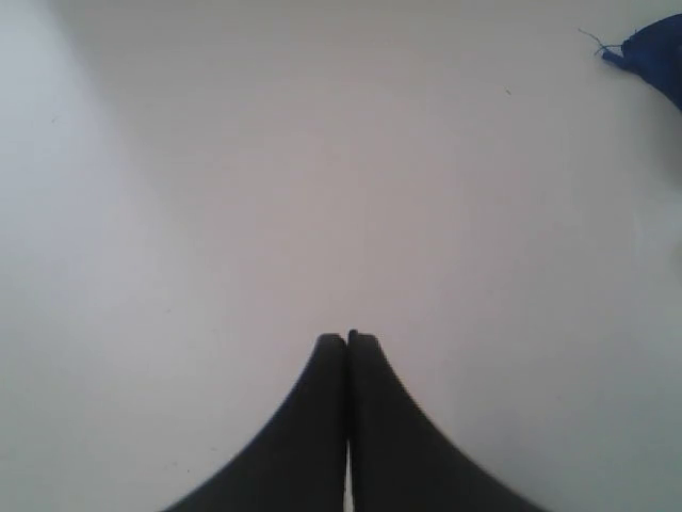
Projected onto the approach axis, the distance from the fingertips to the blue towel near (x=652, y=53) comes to 11.8 in.
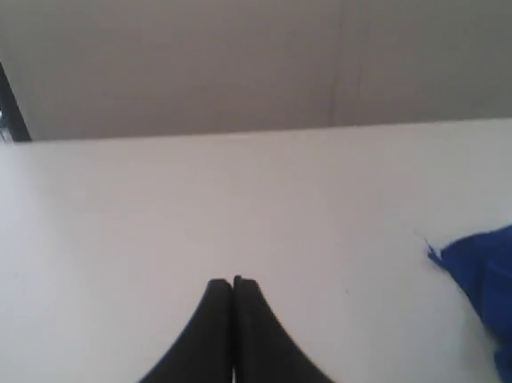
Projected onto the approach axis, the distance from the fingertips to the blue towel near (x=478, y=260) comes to 12.3 in.
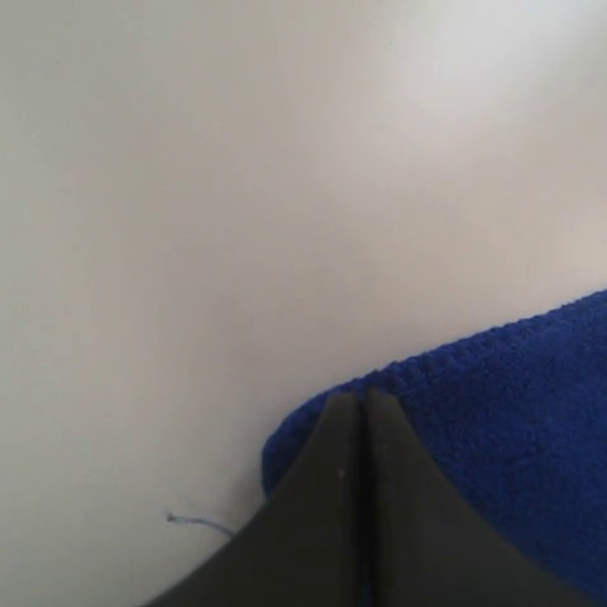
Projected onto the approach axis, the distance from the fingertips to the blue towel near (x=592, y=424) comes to 0.7 in.
